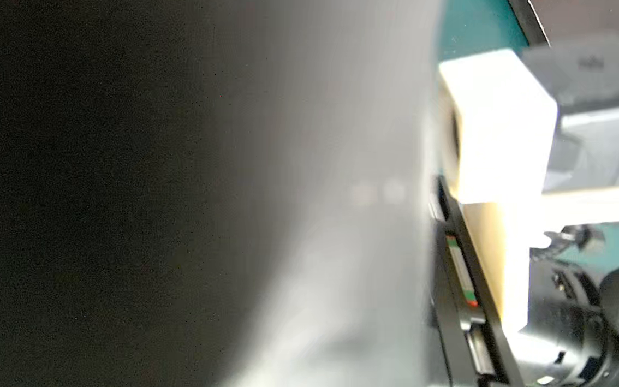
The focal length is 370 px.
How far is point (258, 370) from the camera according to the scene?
0.06 metres

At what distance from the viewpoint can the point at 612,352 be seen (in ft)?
0.57

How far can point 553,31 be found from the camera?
386 mm

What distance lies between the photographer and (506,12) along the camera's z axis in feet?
1.21

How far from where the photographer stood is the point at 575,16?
1.291ft
